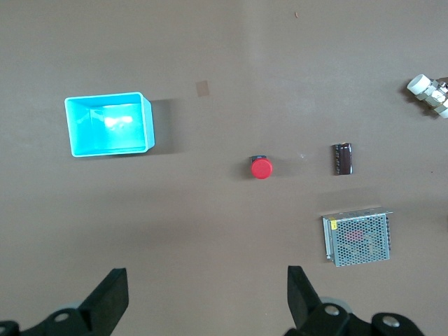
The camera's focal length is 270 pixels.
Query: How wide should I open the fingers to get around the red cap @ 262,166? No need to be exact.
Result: 38 millimetres.
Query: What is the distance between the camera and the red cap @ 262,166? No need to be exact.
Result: 492 millimetres.
